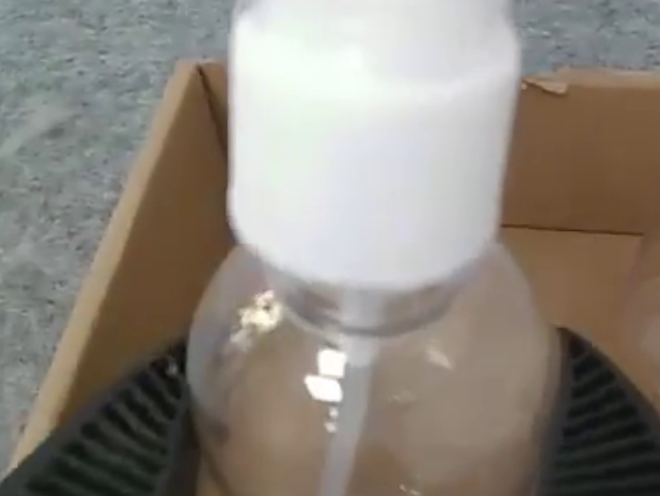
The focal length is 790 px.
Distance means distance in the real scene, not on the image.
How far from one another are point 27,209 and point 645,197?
6.68 inches

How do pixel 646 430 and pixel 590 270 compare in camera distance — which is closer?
pixel 646 430

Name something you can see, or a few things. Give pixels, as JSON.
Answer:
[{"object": "capped bottle", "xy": [365, 346]}, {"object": "cardboard box", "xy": [130, 242]}]

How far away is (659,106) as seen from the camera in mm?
174

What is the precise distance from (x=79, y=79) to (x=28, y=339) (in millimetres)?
100

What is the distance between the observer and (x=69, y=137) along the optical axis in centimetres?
24.6

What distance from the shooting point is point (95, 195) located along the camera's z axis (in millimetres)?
231

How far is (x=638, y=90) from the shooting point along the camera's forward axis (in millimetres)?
172

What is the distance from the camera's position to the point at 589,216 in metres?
0.208

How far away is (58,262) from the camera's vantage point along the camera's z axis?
218 mm

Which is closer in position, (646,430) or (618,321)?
(646,430)

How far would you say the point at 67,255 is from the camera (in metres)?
0.220

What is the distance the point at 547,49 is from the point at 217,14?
0.385 ft

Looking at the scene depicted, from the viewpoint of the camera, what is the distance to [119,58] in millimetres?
270

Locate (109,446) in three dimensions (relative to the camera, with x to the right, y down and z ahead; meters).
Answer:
(-0.029, 0.026, 0.105)

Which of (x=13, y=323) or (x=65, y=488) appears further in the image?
(x=13, y=323)

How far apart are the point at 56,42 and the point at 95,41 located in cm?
1.4

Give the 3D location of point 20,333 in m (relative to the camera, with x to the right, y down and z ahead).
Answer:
(-0.079, 0.022, 0.205)
